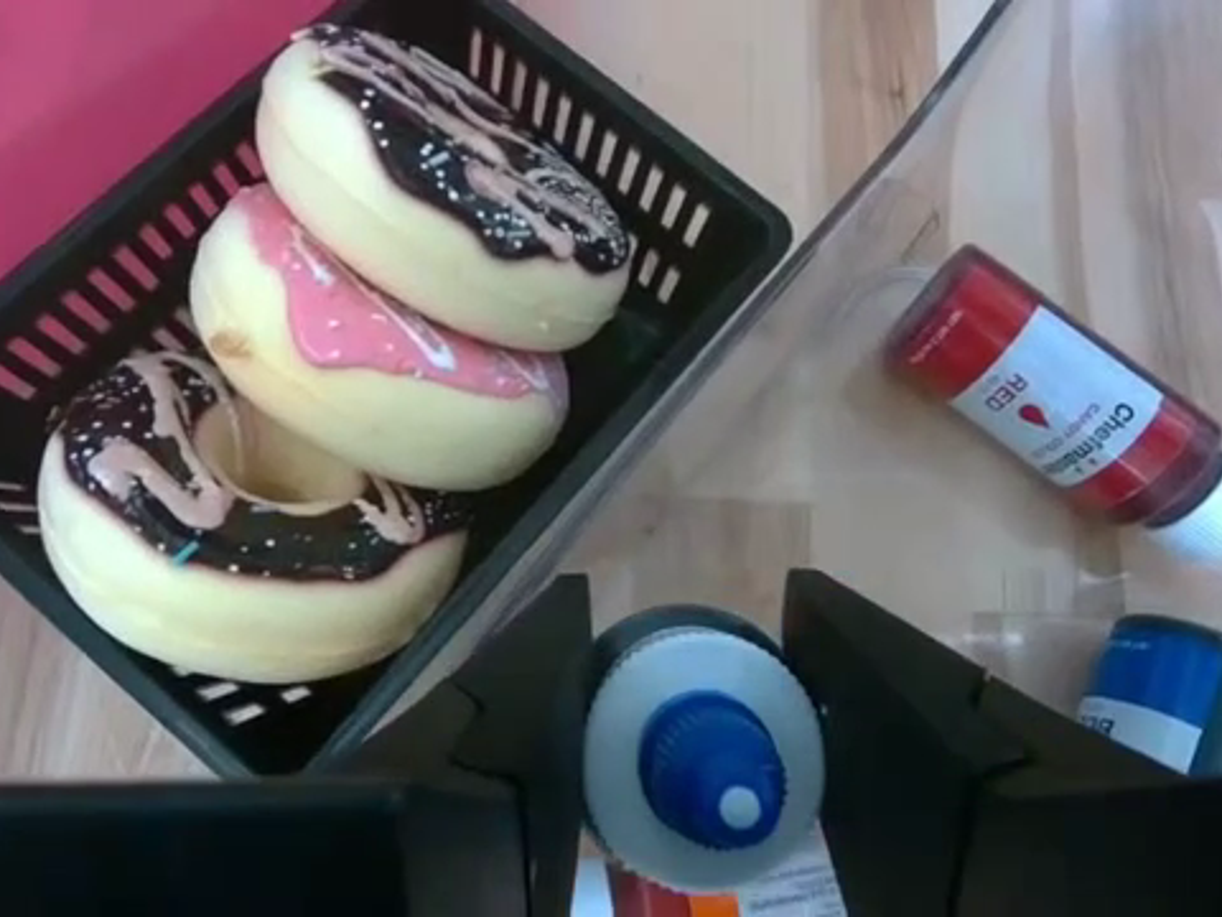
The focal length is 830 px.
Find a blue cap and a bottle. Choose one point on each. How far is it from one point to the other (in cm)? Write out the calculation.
Blue cap: at (709, 760), depth ≈ 7.7 cm
Bottle: at (999, 355), depth ≈ 20.4 cm
Difference in the image plane ≈ 10.2 cm
Depth difference = 20.4 - 7.7 = 12.7 cm
Total distance = √(difference in the image plane² + depth difference²) = √(10.2² + 12.7²) = 16.3 cm
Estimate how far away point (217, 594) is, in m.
0.143
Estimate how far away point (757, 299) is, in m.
0.188
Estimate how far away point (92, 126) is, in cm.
23.3
